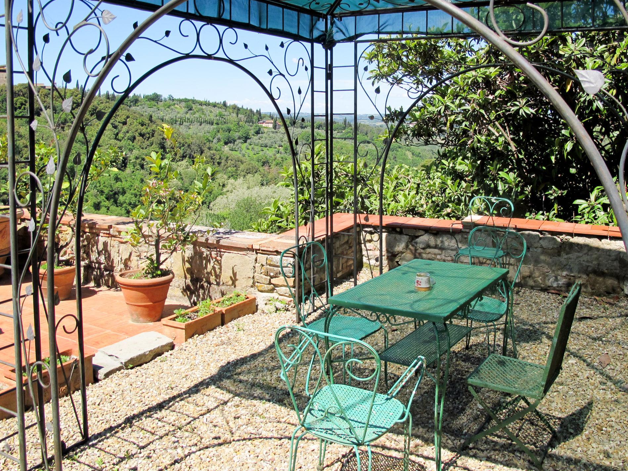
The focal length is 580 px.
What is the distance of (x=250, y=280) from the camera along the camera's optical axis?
5.09 m

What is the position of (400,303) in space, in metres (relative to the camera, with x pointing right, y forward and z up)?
(0.45, 2.97, -0.35)

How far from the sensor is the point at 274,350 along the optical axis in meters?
4.15

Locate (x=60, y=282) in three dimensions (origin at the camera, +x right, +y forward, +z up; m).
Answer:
(-2.43, 5.49, -0.45)

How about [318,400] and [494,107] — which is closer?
[318,400]

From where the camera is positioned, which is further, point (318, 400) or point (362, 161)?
point (362, 161)

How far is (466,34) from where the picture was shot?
4.22 metres

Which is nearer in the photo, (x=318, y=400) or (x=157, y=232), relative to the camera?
(x=318, y=400)

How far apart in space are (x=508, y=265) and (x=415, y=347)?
2.63 m

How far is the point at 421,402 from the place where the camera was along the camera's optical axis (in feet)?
10.8

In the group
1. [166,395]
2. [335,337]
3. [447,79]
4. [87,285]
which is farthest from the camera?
[87,285]

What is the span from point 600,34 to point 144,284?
5.20m

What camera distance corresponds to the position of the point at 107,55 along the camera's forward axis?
233cm

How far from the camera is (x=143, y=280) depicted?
187 inches

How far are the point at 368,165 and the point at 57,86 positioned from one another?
222 inches

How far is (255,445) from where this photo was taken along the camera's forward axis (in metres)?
2.87

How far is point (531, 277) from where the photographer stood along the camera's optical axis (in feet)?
18.1

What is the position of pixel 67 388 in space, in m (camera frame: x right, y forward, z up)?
(-1.48, 3.43, -0.92)

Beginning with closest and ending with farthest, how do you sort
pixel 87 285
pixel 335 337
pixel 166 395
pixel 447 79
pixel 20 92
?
pixel 335 337 → pixel 166 395 → pixel 447 79 → pixel 87 285 → pixel 20 92

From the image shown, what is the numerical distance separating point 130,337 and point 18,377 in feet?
6.02

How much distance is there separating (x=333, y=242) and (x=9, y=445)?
3426mm

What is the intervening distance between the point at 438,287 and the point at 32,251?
6.96ft

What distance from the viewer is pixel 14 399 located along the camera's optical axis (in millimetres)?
3157
